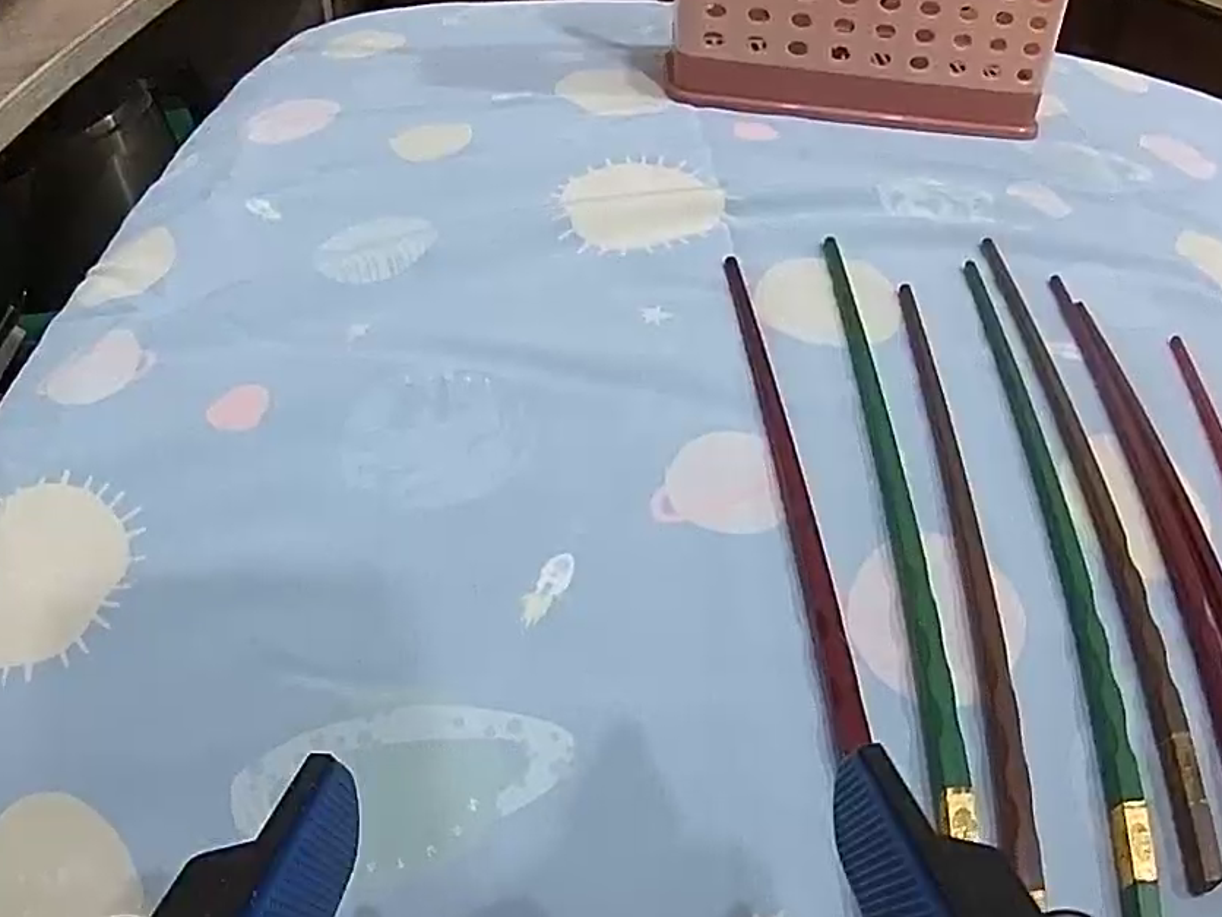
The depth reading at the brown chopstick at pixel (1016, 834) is 171 millimeters.
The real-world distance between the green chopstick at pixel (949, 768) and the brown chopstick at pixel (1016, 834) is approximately 22 millimeters.
